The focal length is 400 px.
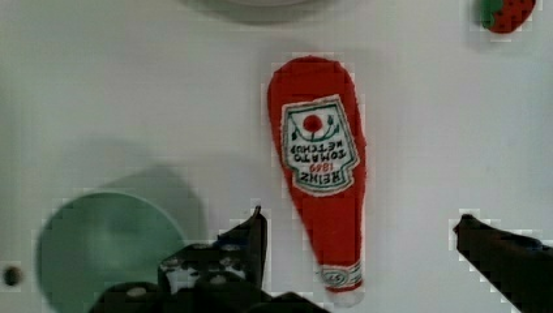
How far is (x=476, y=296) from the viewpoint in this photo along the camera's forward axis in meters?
0.328

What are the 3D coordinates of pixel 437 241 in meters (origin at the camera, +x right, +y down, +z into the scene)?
(0.127, 0.074, 0.333)

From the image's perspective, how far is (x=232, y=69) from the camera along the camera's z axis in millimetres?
342

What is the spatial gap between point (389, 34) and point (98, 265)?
30.9 cm

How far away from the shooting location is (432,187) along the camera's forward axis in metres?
0.337

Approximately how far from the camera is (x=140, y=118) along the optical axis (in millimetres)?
338

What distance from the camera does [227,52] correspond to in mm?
341

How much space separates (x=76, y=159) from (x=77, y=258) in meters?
0.081

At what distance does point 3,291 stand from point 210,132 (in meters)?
0.212

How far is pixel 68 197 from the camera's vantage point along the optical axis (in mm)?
335

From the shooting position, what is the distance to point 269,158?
1.110 feet

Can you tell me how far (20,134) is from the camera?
33.9 centimetres

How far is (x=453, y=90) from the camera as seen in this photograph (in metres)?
0.345

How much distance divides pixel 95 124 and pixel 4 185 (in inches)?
3.57

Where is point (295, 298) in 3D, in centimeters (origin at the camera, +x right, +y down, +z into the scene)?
(0.3, 3.1, 8.6)

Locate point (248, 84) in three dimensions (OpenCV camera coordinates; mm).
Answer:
(-29, -58, 342)

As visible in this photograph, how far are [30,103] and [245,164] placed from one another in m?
0.189
